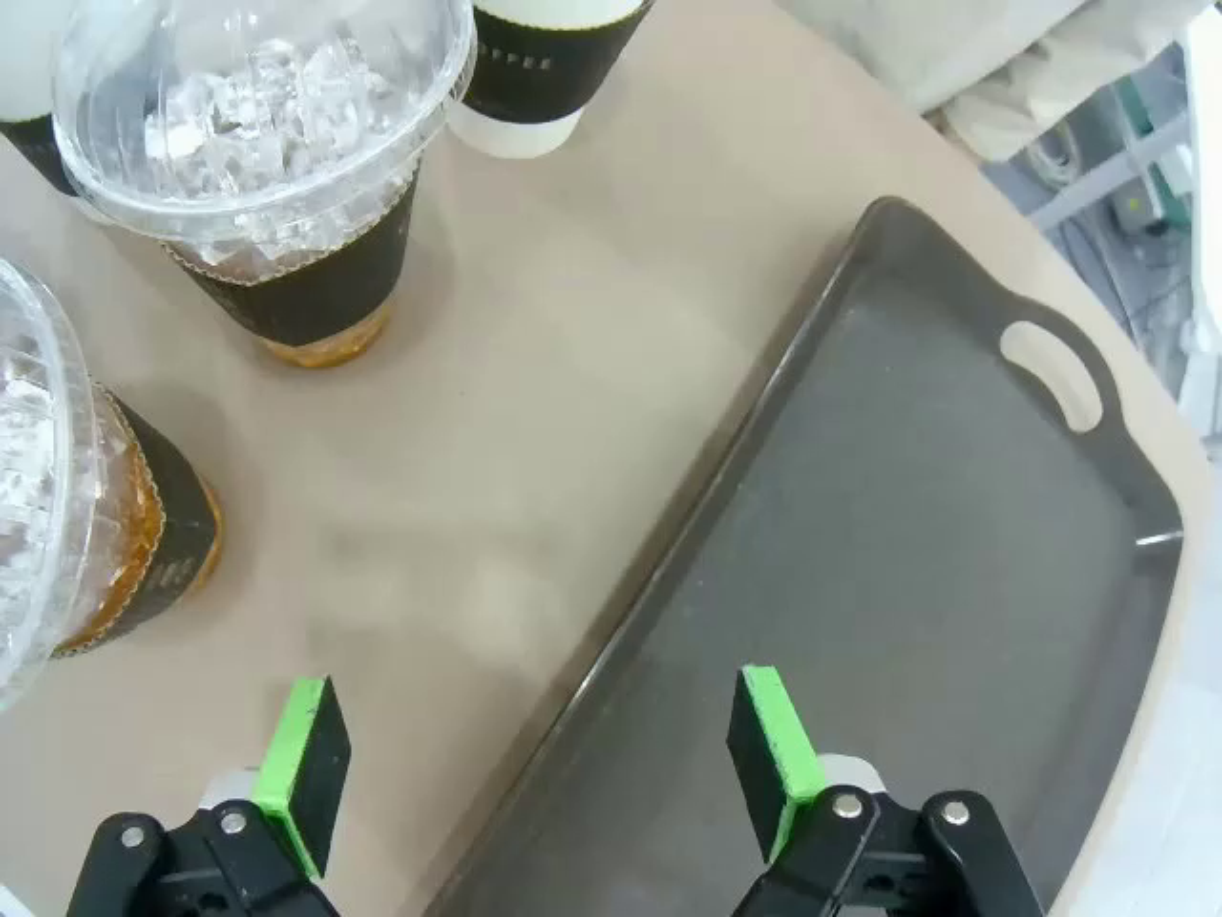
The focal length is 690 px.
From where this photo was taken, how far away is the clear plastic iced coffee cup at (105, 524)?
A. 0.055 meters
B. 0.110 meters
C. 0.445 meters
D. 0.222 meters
B.
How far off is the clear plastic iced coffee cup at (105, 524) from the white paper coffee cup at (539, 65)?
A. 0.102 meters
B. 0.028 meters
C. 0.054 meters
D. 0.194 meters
D.
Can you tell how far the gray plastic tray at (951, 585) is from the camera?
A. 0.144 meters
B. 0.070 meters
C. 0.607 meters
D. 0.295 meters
D.
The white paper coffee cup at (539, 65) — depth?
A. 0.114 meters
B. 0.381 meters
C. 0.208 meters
C.
